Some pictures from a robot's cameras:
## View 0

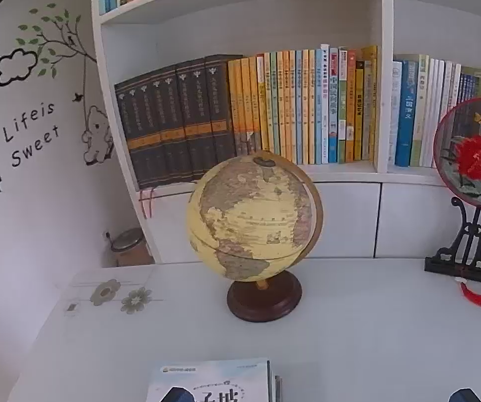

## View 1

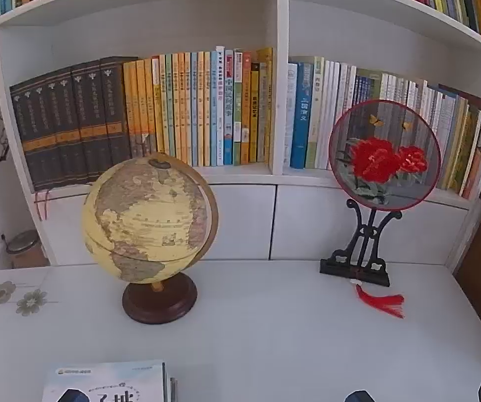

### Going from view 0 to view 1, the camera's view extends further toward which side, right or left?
right

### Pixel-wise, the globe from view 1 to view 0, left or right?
right

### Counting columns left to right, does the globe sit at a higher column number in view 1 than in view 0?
no

